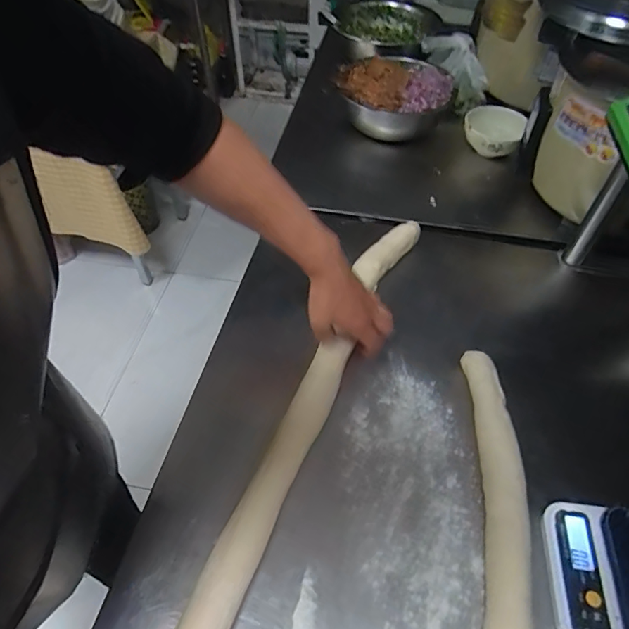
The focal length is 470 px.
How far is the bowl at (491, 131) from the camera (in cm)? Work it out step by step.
Edge pixels: (463, 127), (525, 127)
True size ~ 12.4 cm
Size in the image = 525 - 463 = 62 px
Depth = focal length * true size / size in the image = 470 * 12.4 / 62 = 94.0 cm
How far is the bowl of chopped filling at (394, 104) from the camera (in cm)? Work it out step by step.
Edge pixels: (336, 87), (453, 87)
True size ~ 24.2 cm
Size in the image = 453 - 336 = 117 px
Depth = focal length * true size / size in the image = 470 * 24.2 / 117 = 97.2 cm
